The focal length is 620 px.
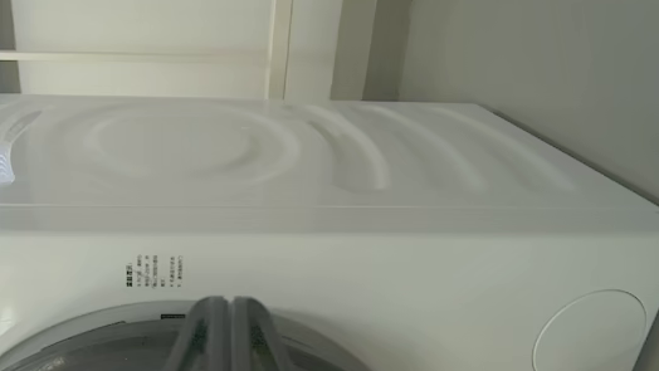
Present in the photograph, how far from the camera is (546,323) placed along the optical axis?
575 mm

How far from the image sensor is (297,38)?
128.3cm

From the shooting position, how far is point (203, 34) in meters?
1.23

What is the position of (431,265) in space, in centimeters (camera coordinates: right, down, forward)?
(8.0, 6.6, 51.9)

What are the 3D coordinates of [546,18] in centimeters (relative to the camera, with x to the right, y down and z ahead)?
(25.5, -20.0, 81.1)

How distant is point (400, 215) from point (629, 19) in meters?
0.34

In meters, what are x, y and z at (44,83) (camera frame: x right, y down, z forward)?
(-0.569, -0.207, 1.169)

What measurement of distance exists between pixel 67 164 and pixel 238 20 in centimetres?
78.1

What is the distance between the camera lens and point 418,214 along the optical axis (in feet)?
1.73

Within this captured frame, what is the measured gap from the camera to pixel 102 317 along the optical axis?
47.2cm

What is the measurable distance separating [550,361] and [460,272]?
0.15 m

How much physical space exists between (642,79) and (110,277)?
20.94 inches

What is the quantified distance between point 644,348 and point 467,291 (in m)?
0.23

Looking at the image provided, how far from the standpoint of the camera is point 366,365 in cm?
52.9

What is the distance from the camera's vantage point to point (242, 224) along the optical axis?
476 millimetres

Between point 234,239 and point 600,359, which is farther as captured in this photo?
point 600,359

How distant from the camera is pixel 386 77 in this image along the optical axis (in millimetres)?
1260

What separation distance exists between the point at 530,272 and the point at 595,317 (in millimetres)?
90

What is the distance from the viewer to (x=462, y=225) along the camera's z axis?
0.52 meters
